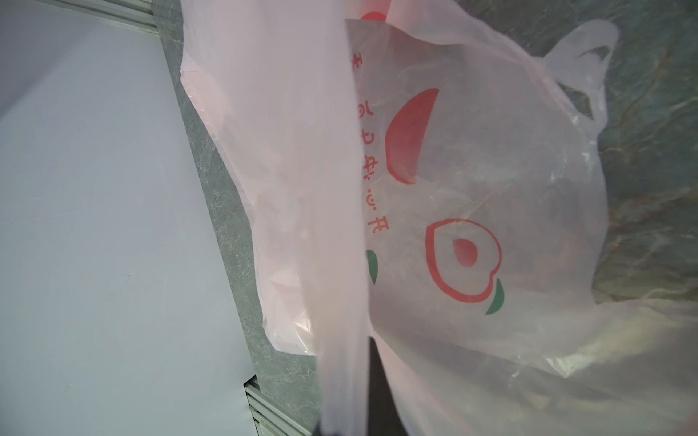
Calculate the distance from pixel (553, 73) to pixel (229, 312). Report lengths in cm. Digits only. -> 61.8
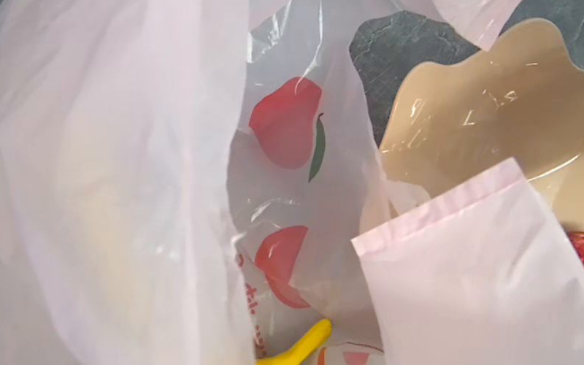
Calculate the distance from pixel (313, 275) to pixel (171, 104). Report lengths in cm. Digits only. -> 22.7
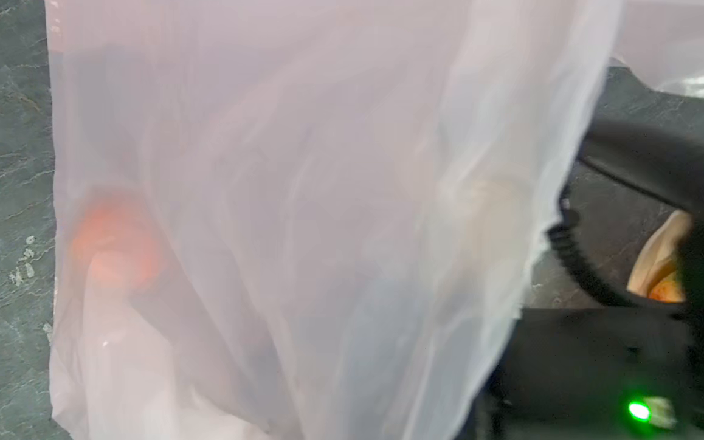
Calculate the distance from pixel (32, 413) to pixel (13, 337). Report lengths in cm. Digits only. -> 5.5
